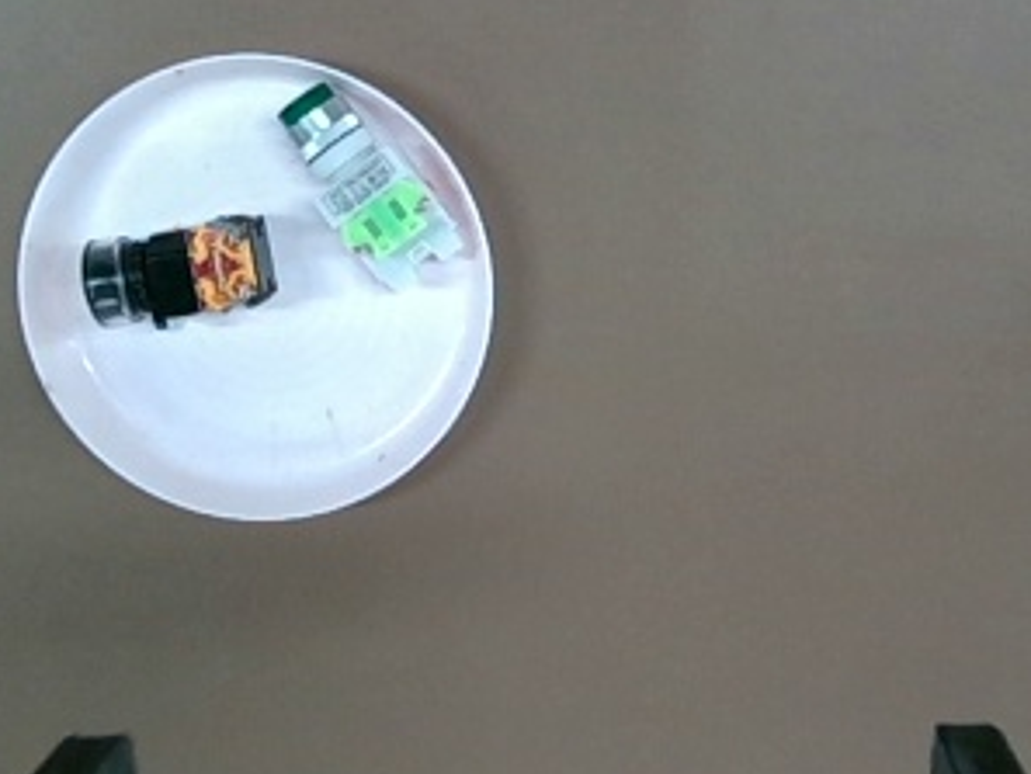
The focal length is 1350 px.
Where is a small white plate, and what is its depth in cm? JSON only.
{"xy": [289, 407], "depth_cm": 54.8}
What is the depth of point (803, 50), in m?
0.54
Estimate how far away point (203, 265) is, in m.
0.51
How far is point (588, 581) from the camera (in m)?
0.56
